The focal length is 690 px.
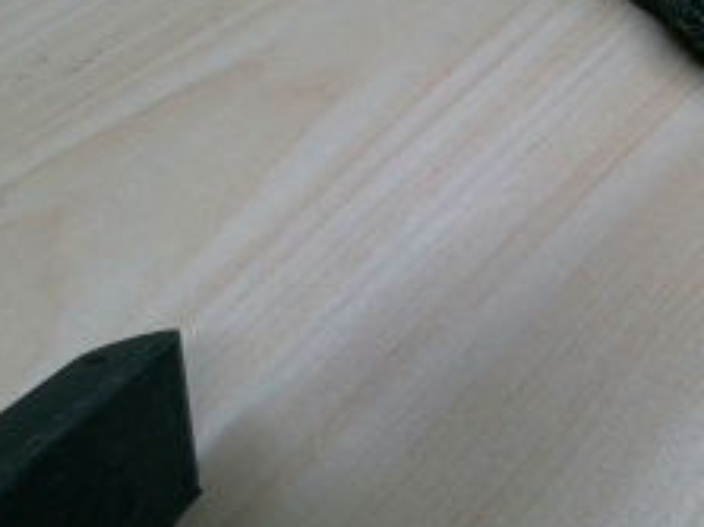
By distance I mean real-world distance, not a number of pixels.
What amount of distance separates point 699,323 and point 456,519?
49 mm

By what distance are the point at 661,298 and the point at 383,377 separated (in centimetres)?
4.6

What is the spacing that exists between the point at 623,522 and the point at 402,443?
0.033 metres

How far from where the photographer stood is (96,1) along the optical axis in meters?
0.157

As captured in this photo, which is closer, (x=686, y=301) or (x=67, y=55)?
(x=686, y=301)

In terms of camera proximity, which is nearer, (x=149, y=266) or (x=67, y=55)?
(x=149, y=266)

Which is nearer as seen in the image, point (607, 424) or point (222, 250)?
point (607, 424)

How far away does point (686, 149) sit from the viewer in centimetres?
11.8

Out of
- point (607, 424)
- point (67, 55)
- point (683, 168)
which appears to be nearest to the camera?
point (607, 424)

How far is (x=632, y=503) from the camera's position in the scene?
0.089 meters

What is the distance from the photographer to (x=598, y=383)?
0.324ft

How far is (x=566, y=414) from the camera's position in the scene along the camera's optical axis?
9.7 centimetres

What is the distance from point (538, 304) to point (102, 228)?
0.075m

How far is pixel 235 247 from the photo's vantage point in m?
0.120

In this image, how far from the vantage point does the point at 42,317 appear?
0.389ft

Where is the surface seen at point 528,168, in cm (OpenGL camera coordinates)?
(3.2, 1.7, -12.0)

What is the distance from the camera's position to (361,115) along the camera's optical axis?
132 mm

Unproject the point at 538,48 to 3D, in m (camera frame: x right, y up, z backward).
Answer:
(0.037, 0.042, -0.134)

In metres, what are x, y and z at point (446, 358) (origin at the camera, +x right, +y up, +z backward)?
(0.015, -0.015, -0.105)

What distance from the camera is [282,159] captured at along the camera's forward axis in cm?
12.9

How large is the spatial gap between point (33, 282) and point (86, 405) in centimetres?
6.0

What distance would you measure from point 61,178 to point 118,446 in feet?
0.242

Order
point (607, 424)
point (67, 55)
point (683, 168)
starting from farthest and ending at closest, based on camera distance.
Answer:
point (67, 55), point (683, 168), point (607, 424)
